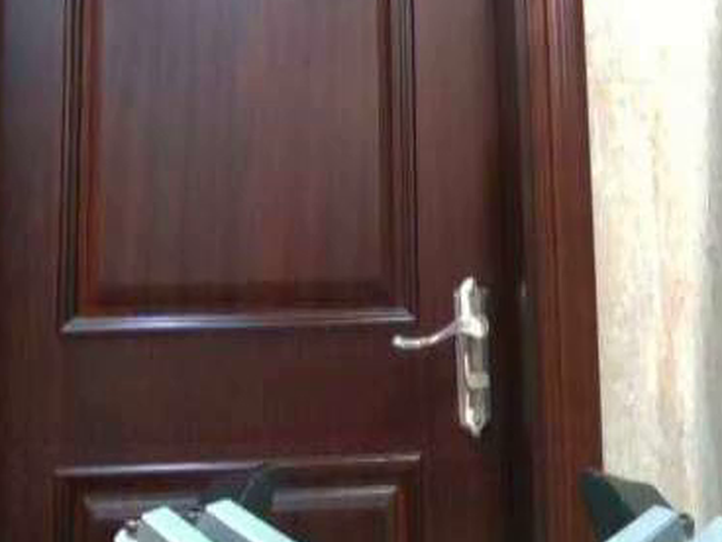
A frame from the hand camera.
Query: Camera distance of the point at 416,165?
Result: Roughly 80.6 cm.
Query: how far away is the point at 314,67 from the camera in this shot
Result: Roughly 81.6 cm.
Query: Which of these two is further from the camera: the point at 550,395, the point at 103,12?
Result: The point at 103,12.
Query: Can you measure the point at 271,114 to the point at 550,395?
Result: Roughly 41.9 cm.
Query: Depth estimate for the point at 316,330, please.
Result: Roughly 78.3 cm.
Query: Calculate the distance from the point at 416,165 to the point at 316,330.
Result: Roughly 19.8 cm.
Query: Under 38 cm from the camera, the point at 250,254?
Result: No.
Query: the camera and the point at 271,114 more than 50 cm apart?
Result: Yes.
